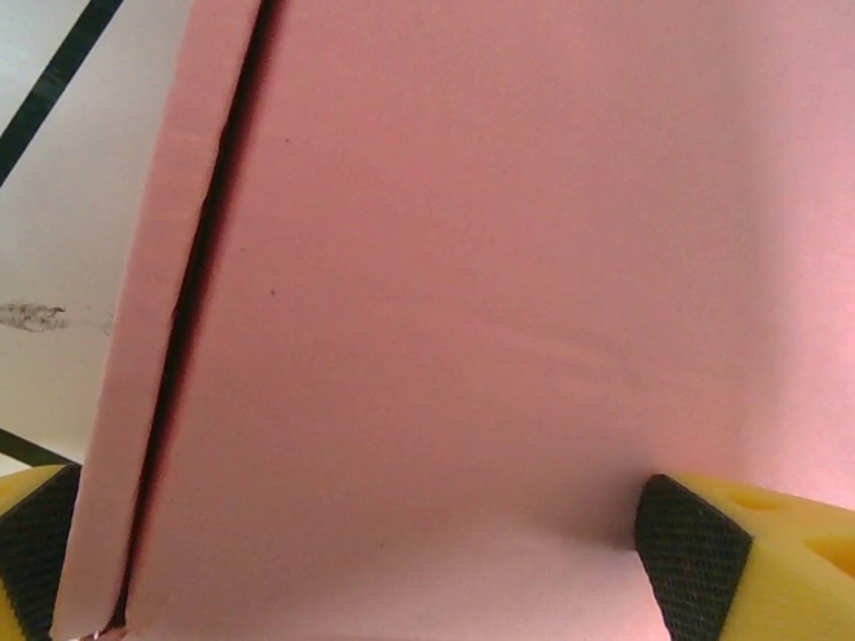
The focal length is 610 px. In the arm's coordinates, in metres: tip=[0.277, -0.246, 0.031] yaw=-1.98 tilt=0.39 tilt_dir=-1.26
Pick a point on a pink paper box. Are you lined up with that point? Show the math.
Pink paper box: pixel (496, 240)
Spot straight below the gripper: (367, 496)
Gap right in the picture ≈ 0.020 m
Gap up in the picture ≈ 0.038 m
Picture right, in the arm's axes = (cos(yaw), sin(yaw)) = (cos(-1.98), sin(-1.98)) = (-0.398, -0.917)
Picture up, in the arm's axes = (-sin(yaw), cos(yaw)) = (0.917, -0.398)
Move = gap right × picture right + gap up × picture up = 0.020 × (-0.398, -0.917) + 0.038 × (0.917, -0.398) = (0.027, -0.033) m
New position = tip + move = (0.277, -0.246) + (0.027, -0.033) = (0.304, -0.279) m
Distance to move = √(0.027² + (-0.033)²) = 0.043 m
Lined up (within 0.02 m)? 0.043 ≥ 0.02, so no
